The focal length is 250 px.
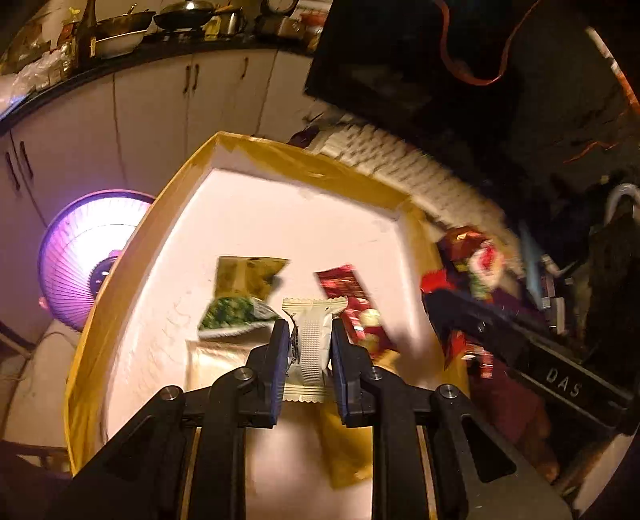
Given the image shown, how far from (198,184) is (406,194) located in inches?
8.56

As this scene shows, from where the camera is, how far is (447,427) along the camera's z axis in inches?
1.86

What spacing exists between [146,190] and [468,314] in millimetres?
1195

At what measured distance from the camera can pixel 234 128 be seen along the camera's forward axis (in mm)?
1297

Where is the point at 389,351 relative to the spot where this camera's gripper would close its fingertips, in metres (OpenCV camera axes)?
(0.058, 0.029, 0.032)

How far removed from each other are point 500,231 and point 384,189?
271mm

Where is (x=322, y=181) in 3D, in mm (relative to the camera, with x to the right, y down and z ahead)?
(15, -87, 254)

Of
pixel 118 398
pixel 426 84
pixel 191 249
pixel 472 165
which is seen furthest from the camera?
pixel 472 165

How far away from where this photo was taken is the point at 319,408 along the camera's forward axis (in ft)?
0.43

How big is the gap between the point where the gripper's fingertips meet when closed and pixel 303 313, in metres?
0.02

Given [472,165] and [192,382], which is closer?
[192,382]

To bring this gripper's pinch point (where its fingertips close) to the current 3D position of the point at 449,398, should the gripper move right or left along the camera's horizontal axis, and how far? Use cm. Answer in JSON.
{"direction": "right", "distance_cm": 4.3}

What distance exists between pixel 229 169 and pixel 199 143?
1.11m

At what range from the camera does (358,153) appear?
0.988ft

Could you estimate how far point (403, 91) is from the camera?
29.0 centimetres

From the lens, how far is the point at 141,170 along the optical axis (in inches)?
31.49

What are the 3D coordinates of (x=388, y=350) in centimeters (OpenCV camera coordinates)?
(5.7, 6.3, 16.3)

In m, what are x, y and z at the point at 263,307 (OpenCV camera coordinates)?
(-0.026, 0.026, 0.140)

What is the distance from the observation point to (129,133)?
0.63 meters

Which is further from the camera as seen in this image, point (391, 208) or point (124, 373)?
point (391, 208)

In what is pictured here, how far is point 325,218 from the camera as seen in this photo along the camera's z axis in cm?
24.1

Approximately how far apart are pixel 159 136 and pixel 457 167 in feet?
3.44

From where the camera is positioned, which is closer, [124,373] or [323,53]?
[124,373]

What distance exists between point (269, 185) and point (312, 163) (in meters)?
0.05

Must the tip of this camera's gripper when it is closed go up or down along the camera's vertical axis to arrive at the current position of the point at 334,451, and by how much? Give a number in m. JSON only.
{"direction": "down", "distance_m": 0.073}

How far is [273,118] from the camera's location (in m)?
1.49

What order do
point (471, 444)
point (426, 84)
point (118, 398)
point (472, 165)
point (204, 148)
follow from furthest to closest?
1. point (472, 165)
2. point (426, 84)
3. point (204, 148)
4. point (118, 398)
5. point (471, 444)
